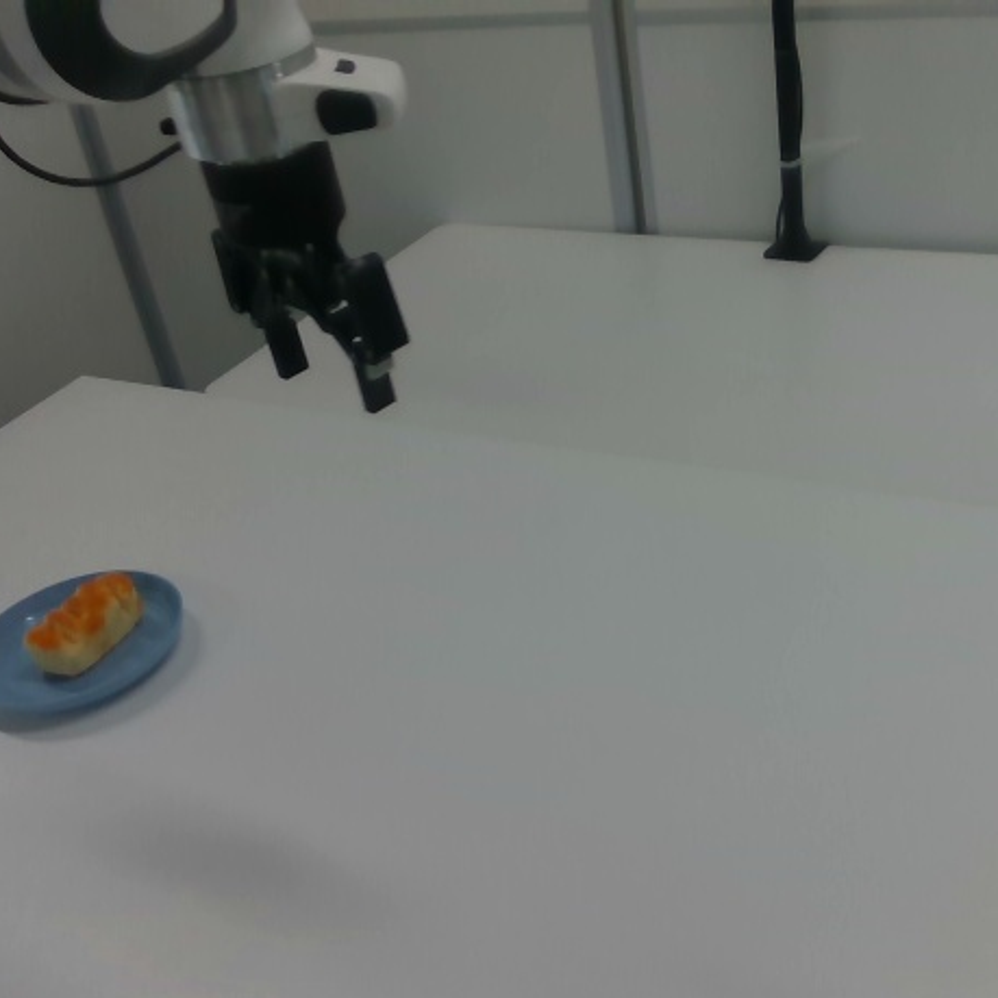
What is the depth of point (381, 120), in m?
0.736
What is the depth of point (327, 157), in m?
0.768
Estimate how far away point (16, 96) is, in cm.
67.2
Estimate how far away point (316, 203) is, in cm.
76.5
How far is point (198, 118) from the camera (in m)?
0.721
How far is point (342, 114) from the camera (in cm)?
73.2
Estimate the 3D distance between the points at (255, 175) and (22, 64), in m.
0.145
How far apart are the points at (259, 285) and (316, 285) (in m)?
0.054
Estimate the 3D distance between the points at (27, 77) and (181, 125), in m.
0.107
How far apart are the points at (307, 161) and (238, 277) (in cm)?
12.9
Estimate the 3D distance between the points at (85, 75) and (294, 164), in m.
0.144
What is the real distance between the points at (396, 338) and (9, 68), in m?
0.250
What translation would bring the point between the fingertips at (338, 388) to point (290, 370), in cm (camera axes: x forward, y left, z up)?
2.1, 3.6, 1.4
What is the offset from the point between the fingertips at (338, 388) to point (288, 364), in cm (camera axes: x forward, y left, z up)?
1.8, 3.7, 1.8
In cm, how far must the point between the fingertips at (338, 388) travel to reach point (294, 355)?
4.6
